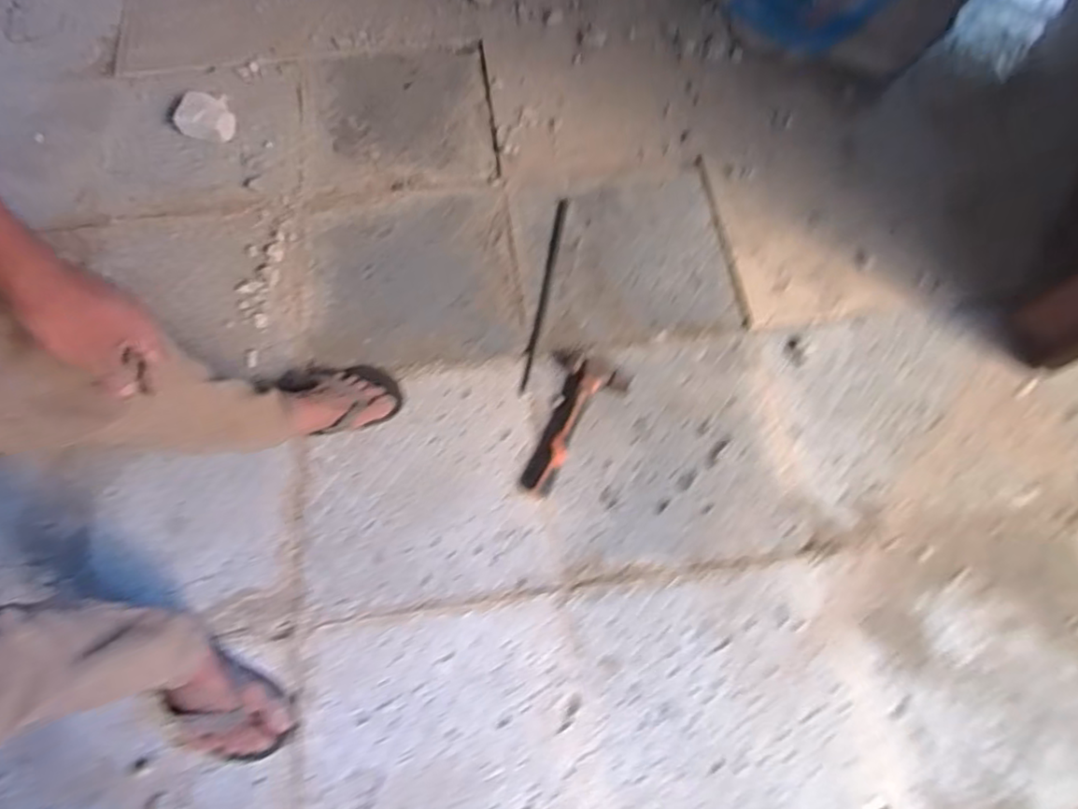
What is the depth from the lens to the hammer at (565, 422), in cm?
106.6
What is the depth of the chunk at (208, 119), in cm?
132.2
